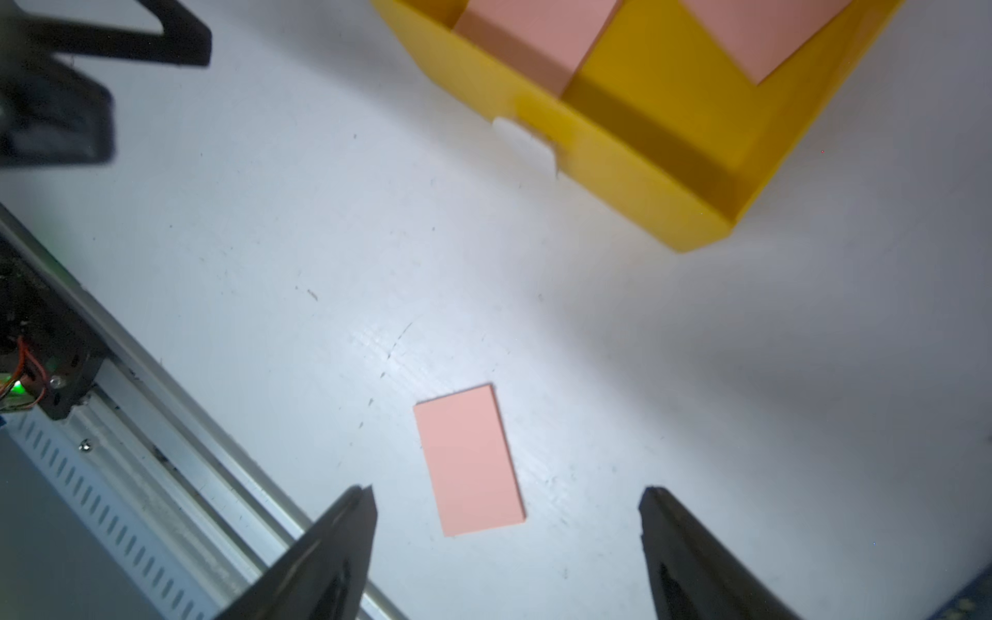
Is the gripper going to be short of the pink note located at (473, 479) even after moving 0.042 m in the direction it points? yes
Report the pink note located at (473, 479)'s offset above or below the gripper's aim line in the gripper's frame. Move the gripper 0.090 m down.
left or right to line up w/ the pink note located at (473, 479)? Hmm, left.
